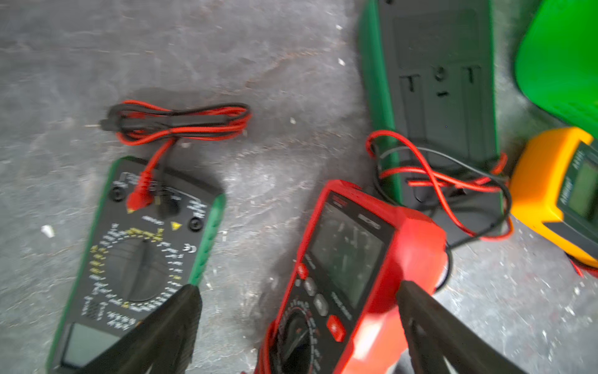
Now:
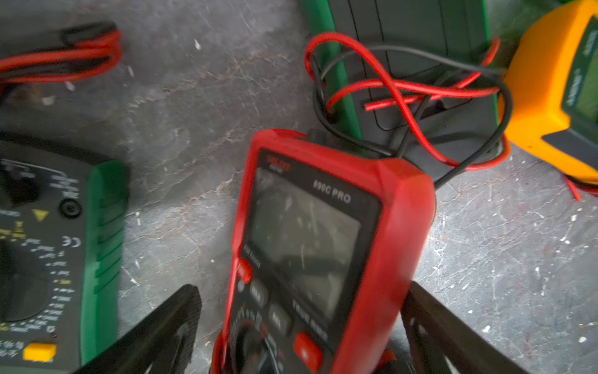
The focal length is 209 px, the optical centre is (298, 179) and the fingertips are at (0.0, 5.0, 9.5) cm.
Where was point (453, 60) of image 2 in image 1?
[472, 166]
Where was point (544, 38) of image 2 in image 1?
[545, 149]
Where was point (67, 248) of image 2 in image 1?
[185, 252]
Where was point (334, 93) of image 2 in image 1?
[387, 169]
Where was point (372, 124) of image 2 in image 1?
[411, 195]
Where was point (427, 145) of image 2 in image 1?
[452, 216]
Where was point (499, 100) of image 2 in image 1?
[504, 197]
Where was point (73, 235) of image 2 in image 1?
[192, 244]
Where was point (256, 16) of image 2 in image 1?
[336, 107]
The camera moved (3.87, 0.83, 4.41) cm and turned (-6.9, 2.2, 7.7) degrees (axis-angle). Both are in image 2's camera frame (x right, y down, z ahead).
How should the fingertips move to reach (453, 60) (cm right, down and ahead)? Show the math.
Same point in image 1: (472, 166)
Lens distortion: small, but non-square pixels can throw off triangulation
Depth: about 10.0 cm
Right of the camera: about 7.4 cm
Down from the camera: about -5.3 cm
From the fingertips = (right, down, depth) - fingertips = (7.4, -5.3, 10.0) - (0.0, 5.0, 9.5) = (7.4, -10.3, 0.5) cm
Would closing now pinch that exact spot? no
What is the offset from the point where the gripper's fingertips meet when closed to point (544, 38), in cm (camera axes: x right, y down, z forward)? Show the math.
Same point in image 1: (545, 149)
Lens distortion: small, but non-square pixels can throw off triangulation
Depth: about 11.3 cm
Right of the camera: about 13.4 cm
Down from the camera: about -7.1 cm
From the fingertips = (right, down, depth) - fingertips = (13.4, -7.1, 11.3) - (0.0, 5.0, 9.5) = (13.4, -12.1, 1.8) cm
Would closing now pinch that exact spot? no
